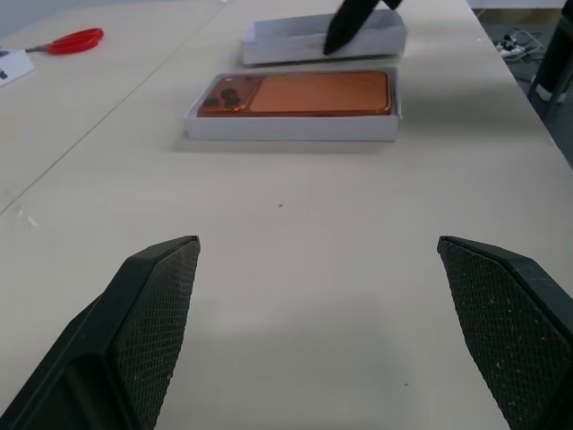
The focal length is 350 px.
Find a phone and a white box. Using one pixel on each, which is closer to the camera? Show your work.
Phone: pixel (359, 93), depth ≈ 28.8 cm
White box: pixel (291, 39), depth ≈ 38.2 cm
Compare the depths: 28.8 < 38.2
Answer: phone
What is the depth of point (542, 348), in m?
0.062
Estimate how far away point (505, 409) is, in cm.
7.2
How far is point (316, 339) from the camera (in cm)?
15.4
